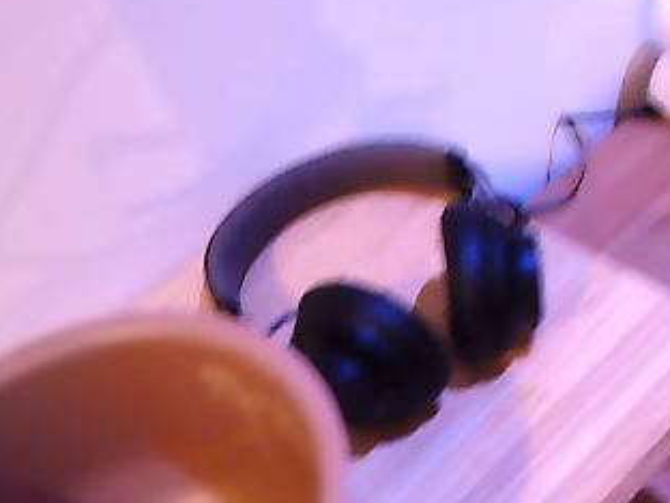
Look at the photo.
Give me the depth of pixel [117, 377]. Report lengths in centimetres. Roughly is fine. 37
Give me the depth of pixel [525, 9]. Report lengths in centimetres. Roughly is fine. 68
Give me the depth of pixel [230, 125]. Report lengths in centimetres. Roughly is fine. 56
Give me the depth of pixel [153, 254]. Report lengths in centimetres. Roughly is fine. 56
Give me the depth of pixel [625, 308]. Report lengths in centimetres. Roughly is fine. 45
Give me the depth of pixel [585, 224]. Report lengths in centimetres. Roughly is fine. 69
